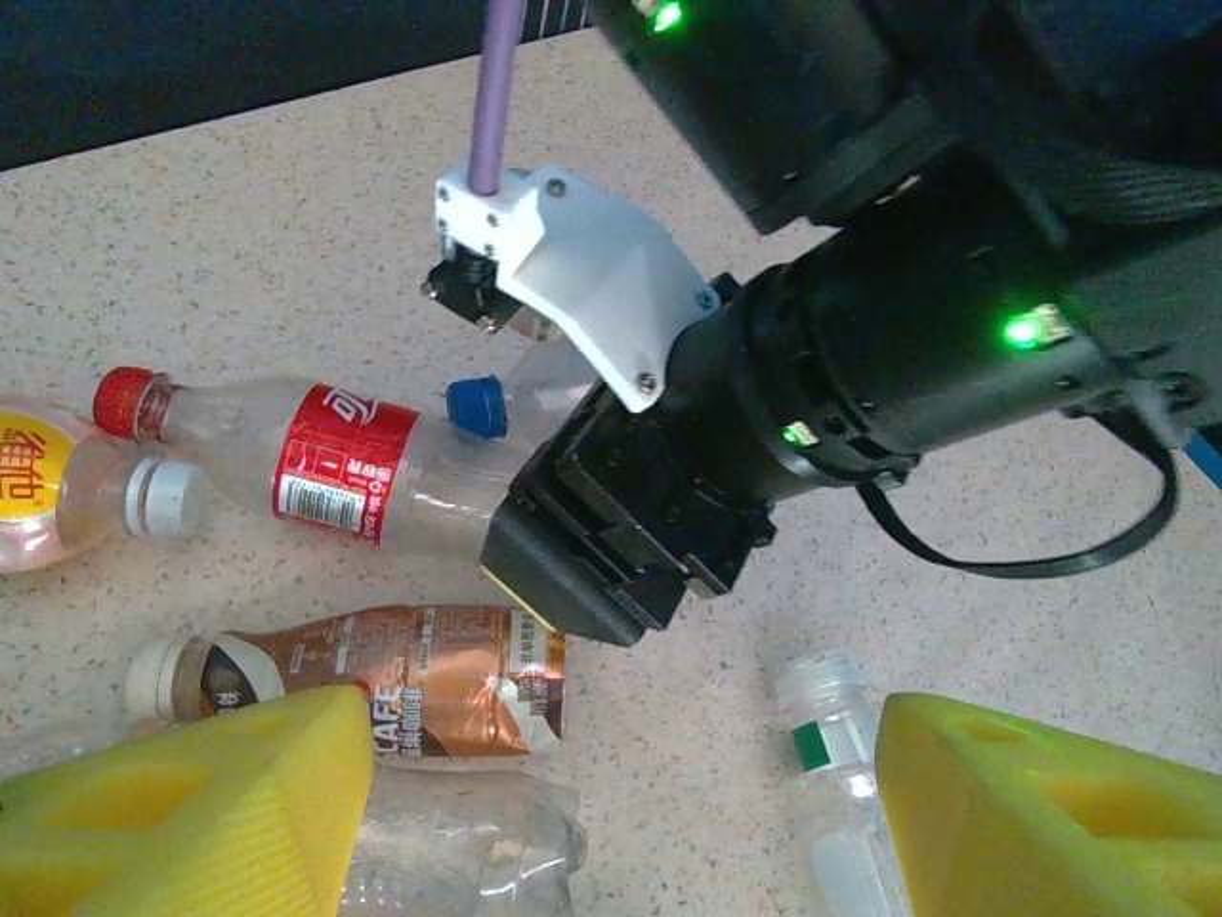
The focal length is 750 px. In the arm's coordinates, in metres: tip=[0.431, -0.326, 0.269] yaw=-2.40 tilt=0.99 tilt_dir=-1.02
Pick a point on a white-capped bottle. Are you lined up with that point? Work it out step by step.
White-capped bottle: at (833, 726)
Going straight down, the gripper lands at: (447, 814)
Error right in the image ≈ 0.160 m
Error up in the image ≈ 0.037 m
Image right, in the arm's axes = (cos(yaw), sin(yaw)) = (cos(-2.40), sin(-2.40)) = (-0.737, -0.675)
Image up, in the arm's axes = (-sin(yaw), cos(yaw)) = (0.675, -0.737)
Move = error right · image right + error up · image up = 0.160 · (-0.737, -0.675) + 0.037 · (0.675, -0.737) = (-0.093, -0.135) m
Target = tip + move = (0.431, -0.326) + (-0.093, -0.135) = (0.338, -0.461) m
Distance to move = √((-0.093)² + (-0.135)²) = 0.164 m
Lined up (within 0.02 m)? 0.164 ≥ 0.02, so no
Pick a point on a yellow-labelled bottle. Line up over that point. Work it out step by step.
Yellow-labelled bottle: at (48, 488)
Going straight down, the gripper lands at: (447, 814)
Error right in the image ≈ -0.159 m
Error up in the image ≈ 0.099 m
Image right, in the arm's axes = (cos(yaw), sin(yaw)) = (cos(-2.40), sin(-2.40)) = (-0.737, -0.675)
Image up, in the arm's axes = (-sin(yaw), cos(yaw)) = (0.675, -0.737)
Move = error right · image right + error up · image up = -0.159 · (-0.737, -0.675) + 0.099 · (0.675, -0.737) = (0.184, 0.034) m
Target = tip + move = (0.431, -0.326) + (0.184, 0.034) = (0.615, -0.292) m
Distance to move = √(0.184² + 0.034²) = 0.187 m
Lined up before moving (within 0.02 m)? 0.187 ≥ 0.02, so no
